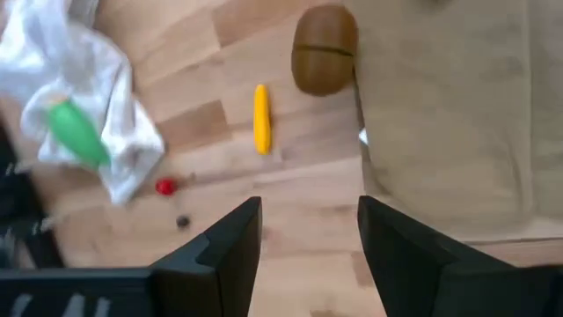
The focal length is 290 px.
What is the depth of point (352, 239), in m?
0.28
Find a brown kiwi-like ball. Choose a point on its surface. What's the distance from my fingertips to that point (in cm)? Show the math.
Where the fingertips would meet: at (314, 208), depth ≈ 10.9 cm
Brown kiwi-like ball: at (325, 40), depth ≈ 19.7 cm
Forward = object depth - fingertip depth = 19.7 - 10.9 = 8.8 cm
Right of the fingertips ≈ 1.7 cm
Down from the fingertips ≈ -10.0 cm
Straight-line distance = sqrt(forward^2 + right^2 + down^2) = sqrt(8.8^2 + 1.7^2 + (-10.0)^2) = 13.4 cm
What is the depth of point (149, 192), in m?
0.38
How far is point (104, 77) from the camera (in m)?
0.32
